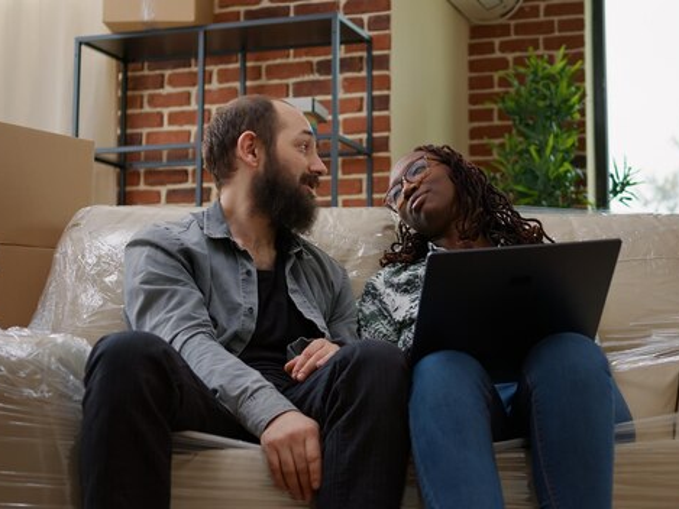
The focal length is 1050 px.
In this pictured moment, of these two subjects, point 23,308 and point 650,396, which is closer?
point 650,396

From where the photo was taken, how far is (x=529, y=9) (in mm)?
4353

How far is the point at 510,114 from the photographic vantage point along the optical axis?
13.1ft

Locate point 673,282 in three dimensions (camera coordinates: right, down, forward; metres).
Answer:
(0.66, 0.06, 2.06)

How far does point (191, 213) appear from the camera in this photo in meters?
2.07

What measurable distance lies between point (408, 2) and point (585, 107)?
35.4 inches

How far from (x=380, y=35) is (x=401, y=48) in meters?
0.15

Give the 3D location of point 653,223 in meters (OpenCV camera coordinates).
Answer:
(0.65, -0.06, 2.14)

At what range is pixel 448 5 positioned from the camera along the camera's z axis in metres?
4.25

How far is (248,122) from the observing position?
1969 millimetres

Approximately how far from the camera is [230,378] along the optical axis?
152 centimetres

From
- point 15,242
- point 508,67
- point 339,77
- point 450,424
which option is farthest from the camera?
point 508,67

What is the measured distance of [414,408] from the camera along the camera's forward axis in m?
1.44

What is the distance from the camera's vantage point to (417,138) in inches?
152

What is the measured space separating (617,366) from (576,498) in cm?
59

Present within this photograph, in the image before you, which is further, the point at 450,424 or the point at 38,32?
the point at 38,32

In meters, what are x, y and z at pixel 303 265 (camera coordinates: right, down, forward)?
(-0.07, 0.02, 1.91)

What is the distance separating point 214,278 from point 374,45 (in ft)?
6.51

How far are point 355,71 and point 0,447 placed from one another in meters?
2.43

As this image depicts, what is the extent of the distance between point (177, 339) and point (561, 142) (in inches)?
98.2

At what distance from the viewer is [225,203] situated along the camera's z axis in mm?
1958

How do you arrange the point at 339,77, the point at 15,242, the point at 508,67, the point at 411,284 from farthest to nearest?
1. the point at 508,67
2. the point at 339,77
3. the point at 15,242
4. the point at 411,284

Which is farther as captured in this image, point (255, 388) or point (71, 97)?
point (71, 97)
